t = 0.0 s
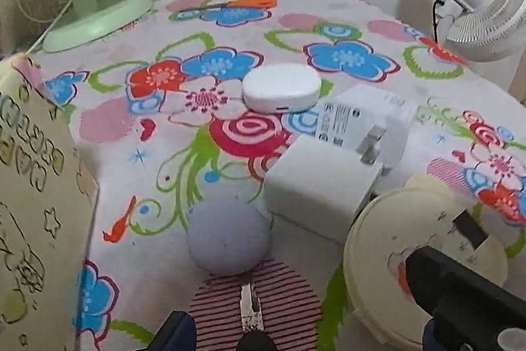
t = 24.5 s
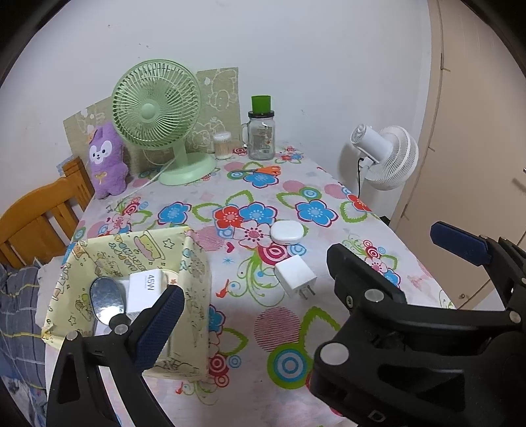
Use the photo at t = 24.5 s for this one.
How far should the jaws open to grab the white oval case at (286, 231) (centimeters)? roughly 5.5 centimetres
